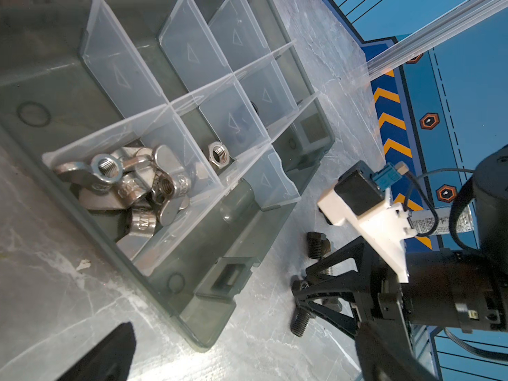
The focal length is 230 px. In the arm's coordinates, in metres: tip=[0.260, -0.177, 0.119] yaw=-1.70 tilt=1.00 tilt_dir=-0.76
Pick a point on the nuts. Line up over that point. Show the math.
Nuts: at (124, 187)
Where the gripper would land: (145, 310)
Offset right in the image: about -0.032 m
Offset up in the image: about 0.075 m
Image right, in the arm's axes = (cos(yaw), sin(yaw)) = (cos(-1.70), sin(-1.70)) = (-0.129, -0.992)
Image up, in the arm's axes = (-sin(yaw), cos(yaw)) = (0.992, -0.129)
Move = offset right * image right + offset up * image up = -0.032 * (-0.129, -0.992) + 0.075 * (0.992, -0.129) = (0.079, 0.022) m
Goal = tip + move = (0.260, -0.177) + (0.079, 0.022) = (0.339, -0.155) m
Distance to move = sqrt(0.079^2 + 0.022^2) = 0.082 m
Lined up already (within 0.02 m)? 0.082 >= 0.02, so no
